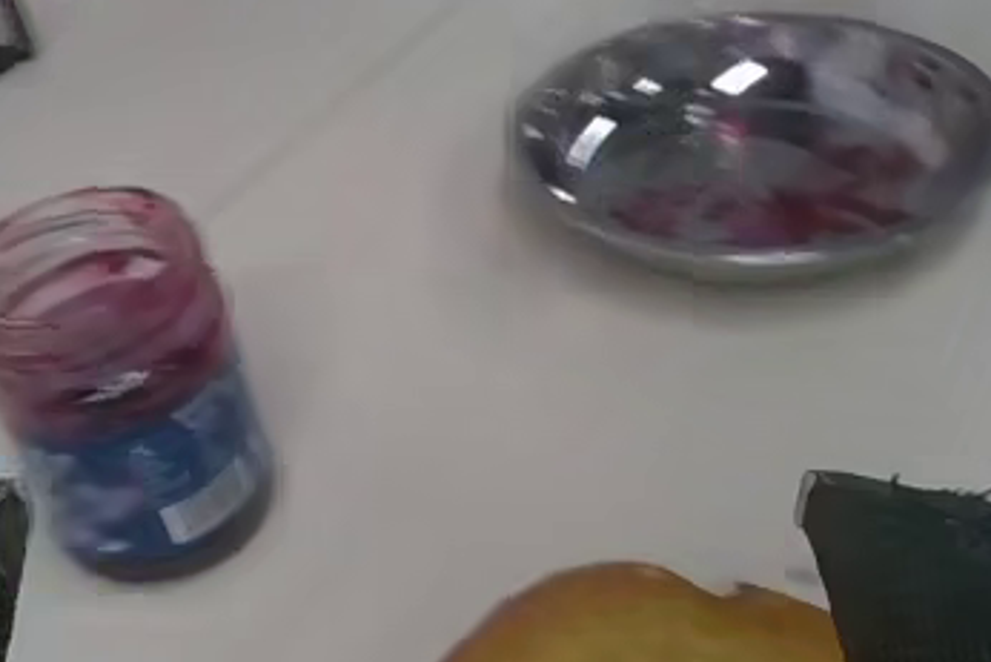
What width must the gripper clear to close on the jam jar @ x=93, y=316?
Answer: Around 0.052 metres across.
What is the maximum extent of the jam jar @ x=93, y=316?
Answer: It measures roughly 0.090 metres.
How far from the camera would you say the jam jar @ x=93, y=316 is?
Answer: The depth is 0.227 metres.
